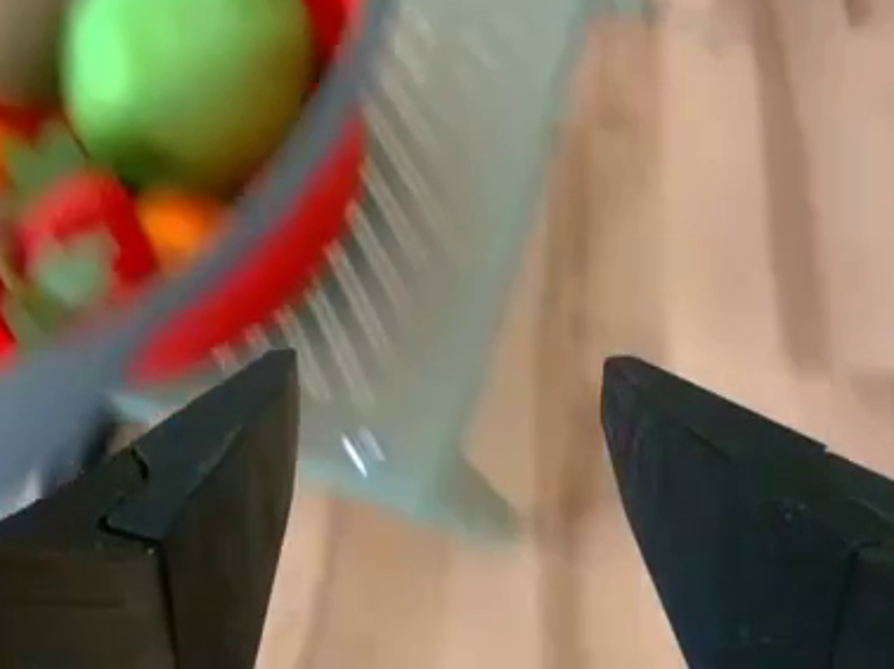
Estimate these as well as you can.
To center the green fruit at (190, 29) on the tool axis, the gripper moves 6.3 cm to the left and 4.1 cm up.
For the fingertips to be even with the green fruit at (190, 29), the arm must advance 11.8 cm.
